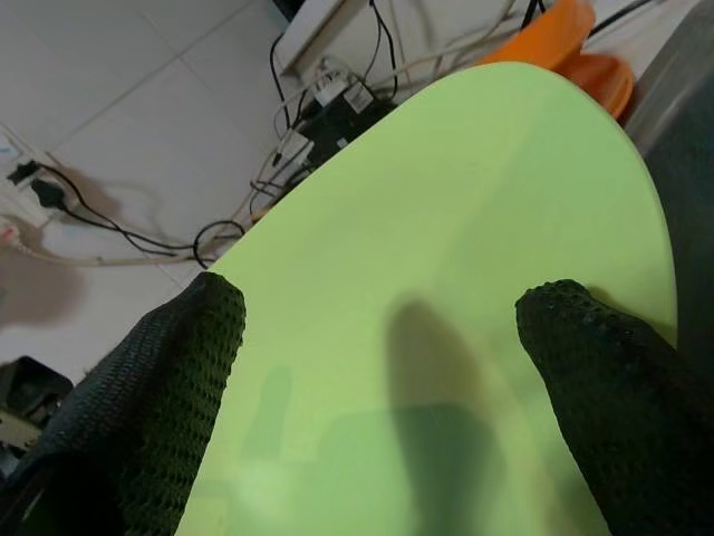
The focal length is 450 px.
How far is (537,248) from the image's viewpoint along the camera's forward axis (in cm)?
10.7

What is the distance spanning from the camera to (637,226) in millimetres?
93

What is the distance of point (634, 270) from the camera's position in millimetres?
90

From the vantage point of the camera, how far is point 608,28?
389 mm

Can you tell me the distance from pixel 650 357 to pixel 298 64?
857 millimetres

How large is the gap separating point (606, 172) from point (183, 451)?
102 millimetres

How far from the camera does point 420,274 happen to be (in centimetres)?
13.9

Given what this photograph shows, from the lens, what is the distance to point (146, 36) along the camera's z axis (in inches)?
28.88

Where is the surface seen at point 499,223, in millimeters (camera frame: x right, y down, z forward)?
(39, -11, 121)

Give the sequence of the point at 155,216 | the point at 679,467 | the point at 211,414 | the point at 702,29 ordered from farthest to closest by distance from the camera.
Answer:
the point at 155,216 > the point at 702,29 > the point at 211,414 > the point at 679,467

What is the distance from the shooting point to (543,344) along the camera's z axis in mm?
85

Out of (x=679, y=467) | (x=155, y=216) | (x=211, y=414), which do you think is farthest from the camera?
(x=155, y=216)

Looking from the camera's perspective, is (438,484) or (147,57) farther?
(147,57)

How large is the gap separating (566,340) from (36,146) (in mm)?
794

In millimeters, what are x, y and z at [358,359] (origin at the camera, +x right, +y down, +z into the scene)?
(1, 30, 138)

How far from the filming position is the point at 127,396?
6.0 cm

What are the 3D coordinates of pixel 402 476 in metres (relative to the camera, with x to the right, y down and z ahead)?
(0.011, 0.052, 0.107)

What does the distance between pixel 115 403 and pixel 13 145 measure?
2.530 ft

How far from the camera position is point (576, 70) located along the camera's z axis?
0.902 feet

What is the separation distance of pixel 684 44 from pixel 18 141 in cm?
79.5

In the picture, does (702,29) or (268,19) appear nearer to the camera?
(702,29)

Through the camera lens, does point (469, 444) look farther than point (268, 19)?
No

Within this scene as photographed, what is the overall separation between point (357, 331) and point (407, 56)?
571mm
